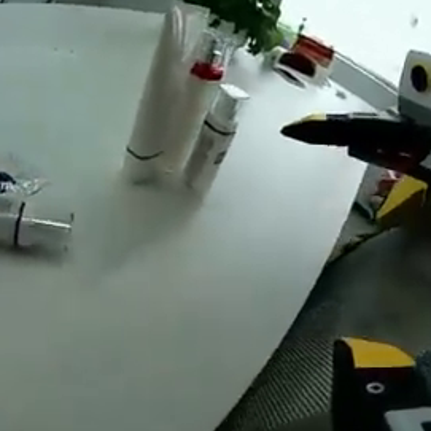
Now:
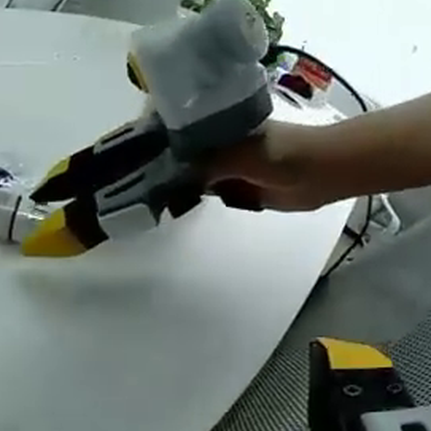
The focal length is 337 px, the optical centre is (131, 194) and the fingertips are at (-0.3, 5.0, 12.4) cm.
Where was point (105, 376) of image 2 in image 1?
[117, 373]
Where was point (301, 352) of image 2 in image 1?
[316, 332]
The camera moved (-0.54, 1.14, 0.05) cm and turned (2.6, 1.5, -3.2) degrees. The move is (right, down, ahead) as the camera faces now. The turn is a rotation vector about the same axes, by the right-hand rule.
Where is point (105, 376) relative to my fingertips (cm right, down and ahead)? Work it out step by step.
Same point in image 1: (117, 373)
Lens distortion: too large to triangulate
Estimated depth ≈ 19.0 cm
Right of the camera ≈ -1.6 cm
Down from the camera ≈ 11.4 cm
From the fingertips = (right, down, depth) − fingertips = (-1.6, 11.4, 19.0) − (-0.3, 5.0, 12.4) = (-1.3, 6.4, 6.6) cm
Is that point where the fingertips would close? no
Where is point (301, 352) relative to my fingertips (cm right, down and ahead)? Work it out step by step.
Same point in image 1: (316, 332)
Lens distortion: too large to triangulate
Estimated depth ≈ 24.9 cm
Right of the camera ≈ 15.2 cm
Down from the camera ≈ 14.1 cm
From the fingertips = (right, down, depth) − fingertips = (15.2, 14.1, 24.9) − (-0.3, 5.0, 12.4) = (15.5, 9.1, 12.5) cm
Is that point where the fingertips would close? no
